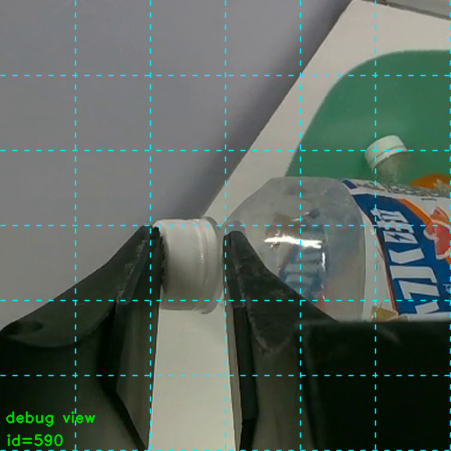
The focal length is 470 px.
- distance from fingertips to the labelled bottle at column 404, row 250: 8 centimeters
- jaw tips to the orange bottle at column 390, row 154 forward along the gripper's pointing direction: 16 centimeters
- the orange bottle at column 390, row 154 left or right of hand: right
